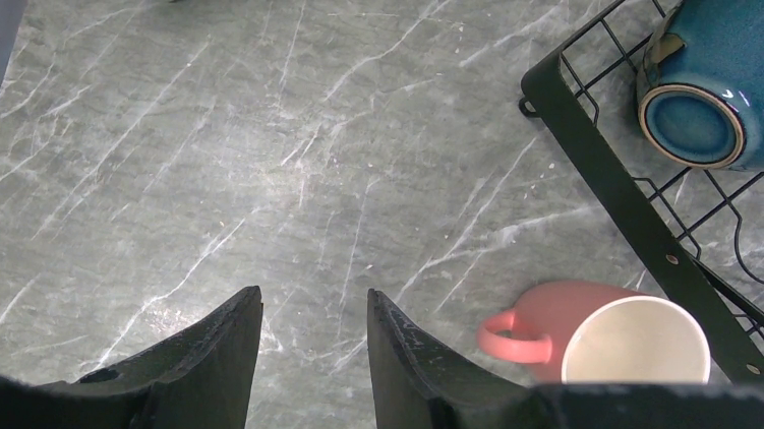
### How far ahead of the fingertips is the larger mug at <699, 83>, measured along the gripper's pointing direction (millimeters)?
136 millimeters

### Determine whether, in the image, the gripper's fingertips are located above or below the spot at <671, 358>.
above

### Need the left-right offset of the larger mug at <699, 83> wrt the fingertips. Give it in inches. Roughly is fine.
8 inches to the right

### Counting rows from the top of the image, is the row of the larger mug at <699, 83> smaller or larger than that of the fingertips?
smaller

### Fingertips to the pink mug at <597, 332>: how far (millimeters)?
267 millimeters

